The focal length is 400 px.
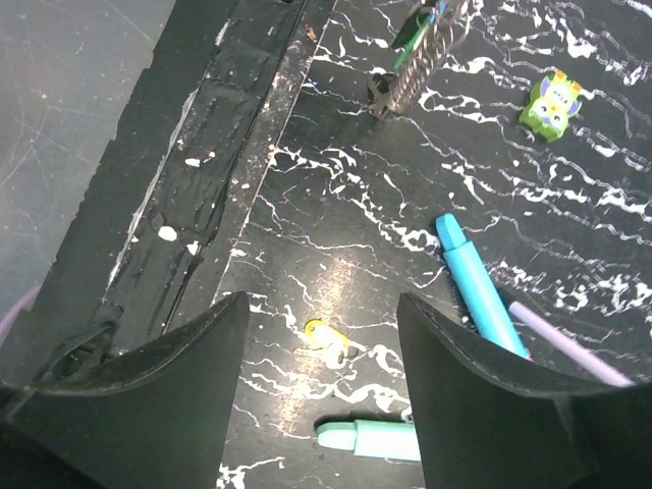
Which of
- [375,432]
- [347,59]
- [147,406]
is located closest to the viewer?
[147,406]

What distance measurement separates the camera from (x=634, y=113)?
1.600 ft

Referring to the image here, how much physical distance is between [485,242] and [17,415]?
0.453 m

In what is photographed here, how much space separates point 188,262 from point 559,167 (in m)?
0.431

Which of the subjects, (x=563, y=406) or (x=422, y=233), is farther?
(x=422, y=233)

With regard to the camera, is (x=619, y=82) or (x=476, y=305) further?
(x=619, y=82)

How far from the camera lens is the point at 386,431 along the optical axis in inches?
15.13

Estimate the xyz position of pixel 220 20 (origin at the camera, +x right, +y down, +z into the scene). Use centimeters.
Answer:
(-11.1, -23.9, 41.5)

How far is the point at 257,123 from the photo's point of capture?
0.418 m

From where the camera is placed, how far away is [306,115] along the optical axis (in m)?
0.423

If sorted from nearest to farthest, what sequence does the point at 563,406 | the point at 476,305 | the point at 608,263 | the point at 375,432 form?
the point at 563,406, the point at 375,432, the point at 476,305, the point at 608,263

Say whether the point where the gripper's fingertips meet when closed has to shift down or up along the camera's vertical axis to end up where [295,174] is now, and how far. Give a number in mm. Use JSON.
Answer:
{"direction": "up", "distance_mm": 97}

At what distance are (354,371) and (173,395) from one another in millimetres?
351

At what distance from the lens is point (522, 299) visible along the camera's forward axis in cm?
44.6

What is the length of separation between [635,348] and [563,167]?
9.01 inches

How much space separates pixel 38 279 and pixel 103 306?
0.064 m

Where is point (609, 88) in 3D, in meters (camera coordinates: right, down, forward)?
(0.348, -0.197, 0.485)

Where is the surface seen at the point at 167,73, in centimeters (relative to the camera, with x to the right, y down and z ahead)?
(-16.1, -17.7, 40.3)

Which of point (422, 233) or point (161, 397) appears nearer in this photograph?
point (161, 397)

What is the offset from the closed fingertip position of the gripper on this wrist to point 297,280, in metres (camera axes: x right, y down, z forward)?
(-0.028, 0.013, 0.259)

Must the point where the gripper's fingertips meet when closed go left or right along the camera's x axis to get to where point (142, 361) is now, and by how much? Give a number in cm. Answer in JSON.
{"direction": "left", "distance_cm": 3.6}

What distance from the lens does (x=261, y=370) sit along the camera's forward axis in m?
0.396

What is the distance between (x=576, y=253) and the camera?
0.461 m

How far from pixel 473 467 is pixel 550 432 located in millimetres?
31

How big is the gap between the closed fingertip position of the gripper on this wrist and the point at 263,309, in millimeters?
262

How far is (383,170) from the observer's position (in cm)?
43.1

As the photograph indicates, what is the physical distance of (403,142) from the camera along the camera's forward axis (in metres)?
0.437
